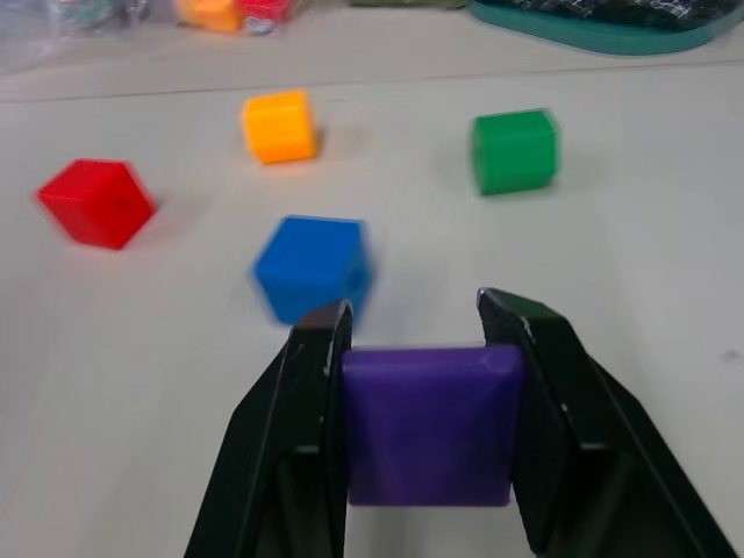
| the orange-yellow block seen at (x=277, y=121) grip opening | 0.035 metres |
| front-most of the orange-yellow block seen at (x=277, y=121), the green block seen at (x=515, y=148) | The green block |
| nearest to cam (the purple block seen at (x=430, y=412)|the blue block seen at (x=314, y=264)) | The purple block |
